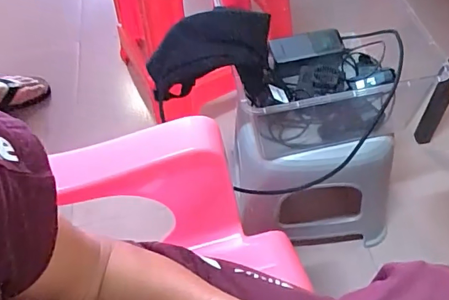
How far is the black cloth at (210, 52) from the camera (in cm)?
62.2
